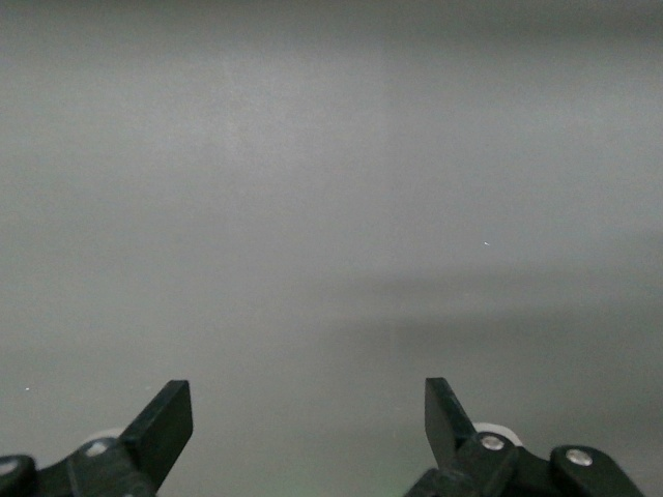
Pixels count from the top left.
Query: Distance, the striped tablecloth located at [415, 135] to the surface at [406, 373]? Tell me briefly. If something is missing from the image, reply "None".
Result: None
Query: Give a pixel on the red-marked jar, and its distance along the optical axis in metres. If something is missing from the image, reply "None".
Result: None
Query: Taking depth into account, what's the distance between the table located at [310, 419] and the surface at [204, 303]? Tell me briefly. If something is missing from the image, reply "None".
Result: Somewhere around 0.243 meters.
